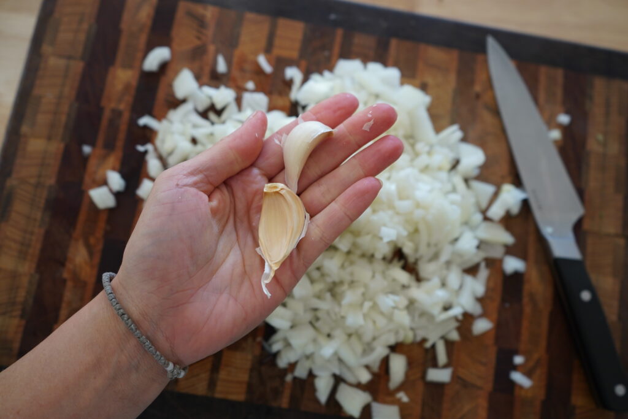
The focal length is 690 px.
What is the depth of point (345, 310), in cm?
38.9
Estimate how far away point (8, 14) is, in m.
0.426
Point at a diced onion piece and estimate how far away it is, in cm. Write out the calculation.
Position in the image: (506, 202)
Opposite edges: (490, 218), (520, 189)
Size in the image = sqrt((520 - 490)^2 + (218 - 189)^2) = 42 px
Physical size: about 2.6 cm
Distance from the camera = focal length * physical size / size in the image = 690 * 2.6 / 42 = 42.7 cm
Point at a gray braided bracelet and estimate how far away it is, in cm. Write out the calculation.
Position in the image: (134, 330)
Opposite edges: (102, 274), (176, 377)
Size in the image = sqrt((176 - 102)^2 + (377 - 274)^2) = 127 px
Physical size: about 6.2 cm
Distance from the camera = focal length * physical size / size in the image = 690 * 6.2 / 127 = 33.7 cm
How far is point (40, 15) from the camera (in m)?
0.423
